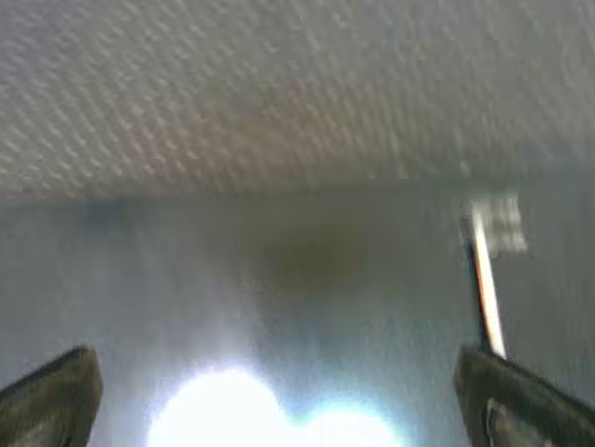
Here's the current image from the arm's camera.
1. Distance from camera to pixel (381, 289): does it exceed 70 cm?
No.
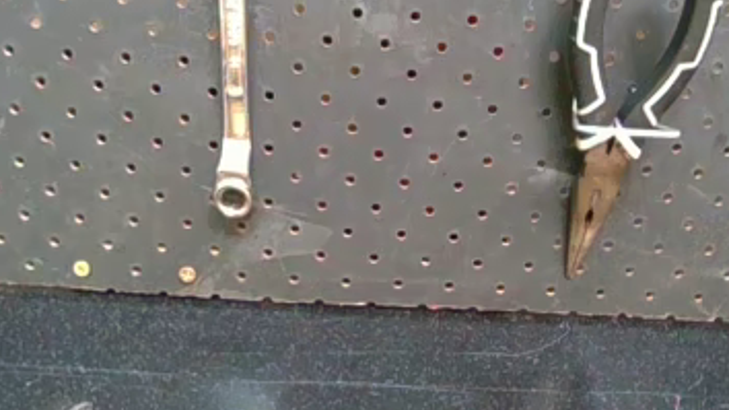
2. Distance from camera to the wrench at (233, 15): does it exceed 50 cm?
No.
